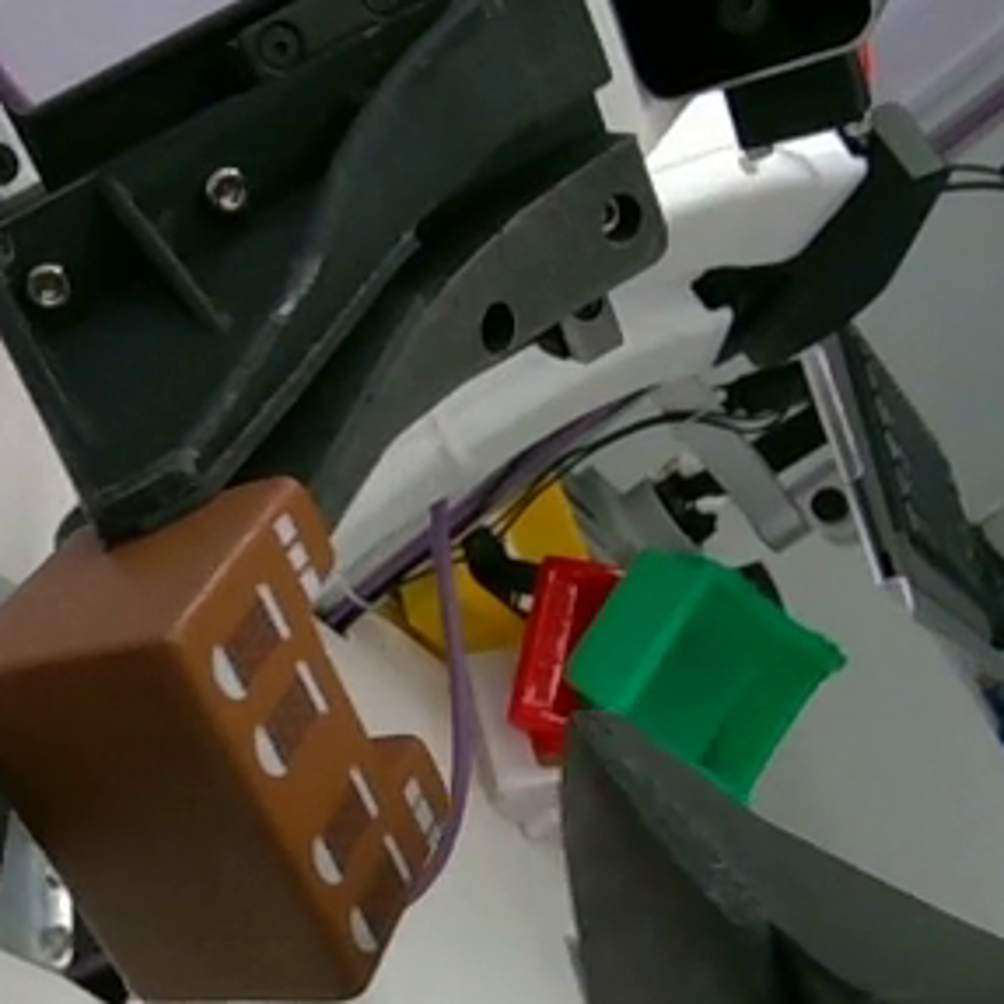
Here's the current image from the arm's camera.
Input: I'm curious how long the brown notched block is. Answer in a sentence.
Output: Taking its longest dimension, the brown notched block measures about 5.2 centimeters.
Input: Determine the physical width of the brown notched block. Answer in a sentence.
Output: The brown notched block measures 3.6 centimeters across.
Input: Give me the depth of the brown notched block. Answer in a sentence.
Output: From the lens, the brown notched block is about 12.8 centimeters away.
